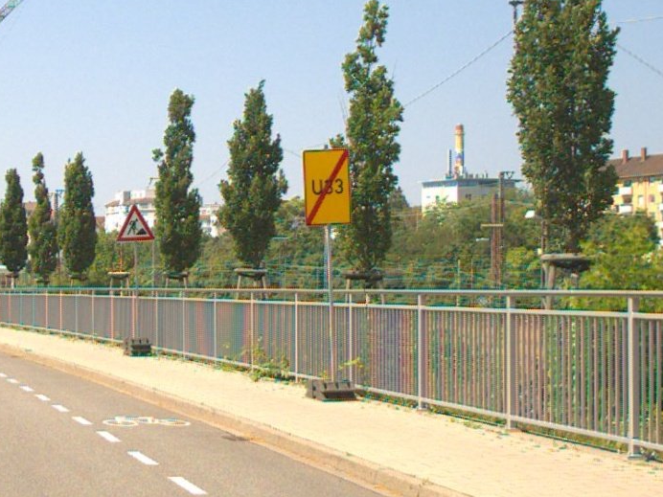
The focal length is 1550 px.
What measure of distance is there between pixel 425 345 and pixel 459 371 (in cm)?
103

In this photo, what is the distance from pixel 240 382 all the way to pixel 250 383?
15cm

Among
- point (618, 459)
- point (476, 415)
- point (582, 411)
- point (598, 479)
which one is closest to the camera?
point (598, 479)

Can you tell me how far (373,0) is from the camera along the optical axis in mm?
23890

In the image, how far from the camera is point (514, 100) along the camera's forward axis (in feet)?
58.5

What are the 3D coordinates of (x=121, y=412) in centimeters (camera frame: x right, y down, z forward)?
(-256, 192, 1883)

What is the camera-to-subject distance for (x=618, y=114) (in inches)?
690

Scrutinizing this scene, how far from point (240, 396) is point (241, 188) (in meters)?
11.7

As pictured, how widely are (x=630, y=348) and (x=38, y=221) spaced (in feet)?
152

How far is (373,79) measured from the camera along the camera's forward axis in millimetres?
24285

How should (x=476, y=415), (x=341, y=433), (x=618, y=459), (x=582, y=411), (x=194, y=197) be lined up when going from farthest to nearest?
1. (x=194, y=197)
2. (x=476, y=415)
3. (x=341, y=433)
4. (x=582, y=411)
5. (x=618, y=459)

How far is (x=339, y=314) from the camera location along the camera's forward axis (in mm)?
20861

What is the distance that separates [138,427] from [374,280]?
321 inches

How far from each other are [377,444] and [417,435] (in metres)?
0.88

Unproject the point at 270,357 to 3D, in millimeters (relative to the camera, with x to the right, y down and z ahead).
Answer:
(-937, 1617, 24070)

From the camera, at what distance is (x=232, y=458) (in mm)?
13977

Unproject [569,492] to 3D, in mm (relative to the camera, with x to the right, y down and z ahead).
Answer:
(1599, 1586, 10816)

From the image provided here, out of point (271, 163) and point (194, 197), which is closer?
point (271, 163)

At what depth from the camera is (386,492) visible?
11672mm

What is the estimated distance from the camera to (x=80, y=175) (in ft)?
167

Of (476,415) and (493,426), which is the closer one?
(493,426)

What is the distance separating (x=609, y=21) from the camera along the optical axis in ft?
56.9

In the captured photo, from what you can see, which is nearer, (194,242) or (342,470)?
(342,470)
